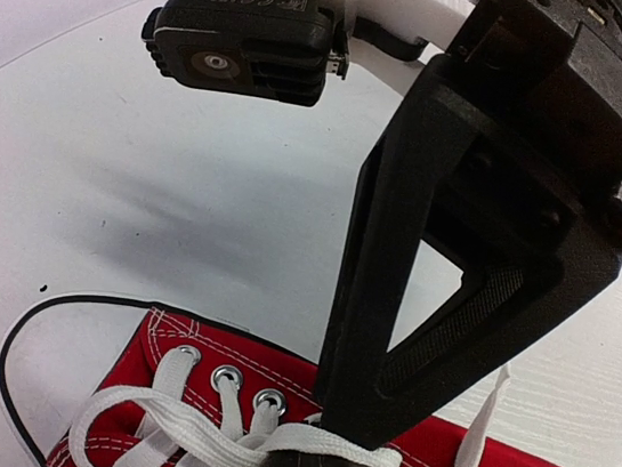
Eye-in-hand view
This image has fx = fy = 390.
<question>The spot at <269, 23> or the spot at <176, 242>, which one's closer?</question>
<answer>spot at <269, 23></answer>
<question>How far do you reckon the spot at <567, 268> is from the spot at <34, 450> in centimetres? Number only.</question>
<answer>15.7</answer>
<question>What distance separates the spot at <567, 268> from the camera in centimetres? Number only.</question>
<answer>7.1</answer>
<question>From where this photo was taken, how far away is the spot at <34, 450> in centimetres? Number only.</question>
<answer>8.9</answer>
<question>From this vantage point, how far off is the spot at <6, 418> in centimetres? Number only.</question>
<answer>12.1</answer>
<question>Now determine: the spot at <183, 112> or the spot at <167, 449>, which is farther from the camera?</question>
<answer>spot at <183, 112></answer>
